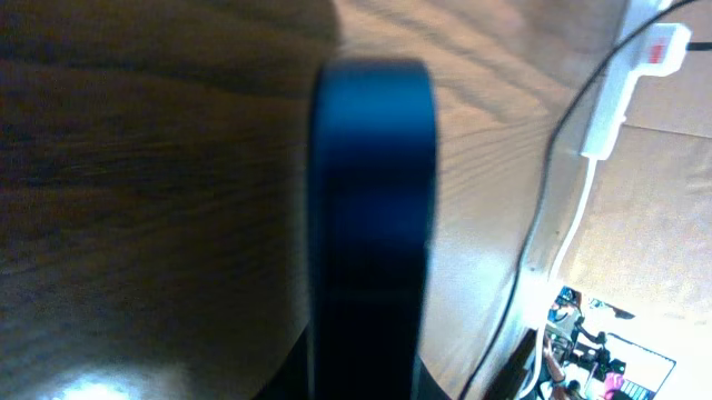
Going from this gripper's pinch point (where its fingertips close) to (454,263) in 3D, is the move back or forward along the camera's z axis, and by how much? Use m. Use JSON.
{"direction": "forward", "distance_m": 0.112}

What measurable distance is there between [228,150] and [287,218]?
0.085 ft

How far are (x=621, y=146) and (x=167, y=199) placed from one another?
3.041ft

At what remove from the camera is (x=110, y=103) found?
5.7 centimetres

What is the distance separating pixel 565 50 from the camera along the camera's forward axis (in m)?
0.244

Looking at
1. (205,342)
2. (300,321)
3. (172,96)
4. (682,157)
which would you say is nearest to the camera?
(172,96)

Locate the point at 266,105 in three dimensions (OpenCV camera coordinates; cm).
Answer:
(-2.0, -2.1, 7.9)

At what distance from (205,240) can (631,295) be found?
973 millimetres

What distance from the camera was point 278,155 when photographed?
0.086 m

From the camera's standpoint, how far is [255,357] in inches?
4.04

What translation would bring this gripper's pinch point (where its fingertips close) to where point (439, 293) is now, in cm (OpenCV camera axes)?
(4.6, 1.9, 10.7)

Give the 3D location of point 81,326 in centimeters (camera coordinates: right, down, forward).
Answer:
(-5.0, 2.3, 6.4)

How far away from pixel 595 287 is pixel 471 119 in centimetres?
87.3

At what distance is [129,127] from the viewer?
0.198 ft

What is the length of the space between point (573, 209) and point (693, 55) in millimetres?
476

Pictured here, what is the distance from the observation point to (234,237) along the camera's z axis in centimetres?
8.4

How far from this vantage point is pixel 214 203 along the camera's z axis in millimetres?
77

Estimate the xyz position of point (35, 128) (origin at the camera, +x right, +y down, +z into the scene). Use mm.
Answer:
(-46, -10, 51)

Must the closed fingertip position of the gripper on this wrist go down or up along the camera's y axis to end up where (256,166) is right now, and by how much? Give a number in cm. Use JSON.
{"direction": "up", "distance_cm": 4.2}

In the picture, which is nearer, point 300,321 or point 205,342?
point 205,342

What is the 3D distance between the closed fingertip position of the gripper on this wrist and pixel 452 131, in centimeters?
9.4

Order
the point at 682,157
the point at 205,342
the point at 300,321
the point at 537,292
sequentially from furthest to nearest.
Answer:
the point at 682,157, the point at 537,292, the point at 300,321, the point at 205,342

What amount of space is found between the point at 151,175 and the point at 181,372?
0.162 ft

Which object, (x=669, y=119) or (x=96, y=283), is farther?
(x=669, y=119)

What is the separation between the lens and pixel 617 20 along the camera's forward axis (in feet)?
1.164

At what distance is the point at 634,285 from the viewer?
78.0 cm

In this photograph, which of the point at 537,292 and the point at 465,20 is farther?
the point at 537,292
